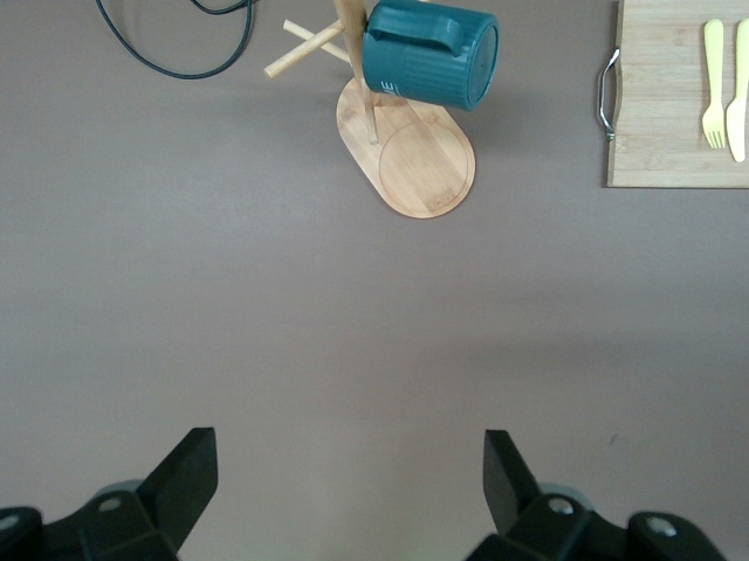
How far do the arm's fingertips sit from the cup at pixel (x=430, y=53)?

12.3 inches

